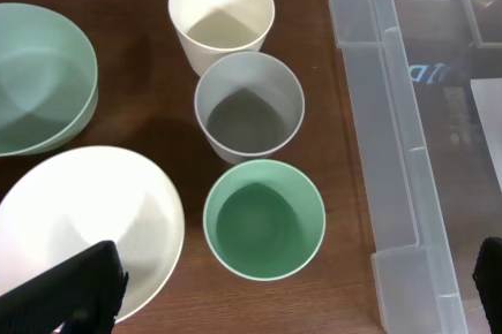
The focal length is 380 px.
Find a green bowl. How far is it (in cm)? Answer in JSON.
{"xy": [14, 52], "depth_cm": 31.0}
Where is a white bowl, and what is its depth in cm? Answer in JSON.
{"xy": [96, 196], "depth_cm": 28.9}
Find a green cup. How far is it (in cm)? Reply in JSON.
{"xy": [264, 211], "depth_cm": 31.6}
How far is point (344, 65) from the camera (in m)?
0.387
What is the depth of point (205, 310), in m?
0.290
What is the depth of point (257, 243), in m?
0.309
